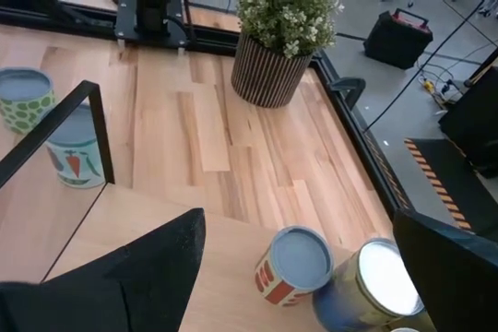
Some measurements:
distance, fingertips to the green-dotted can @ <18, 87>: 0.433m
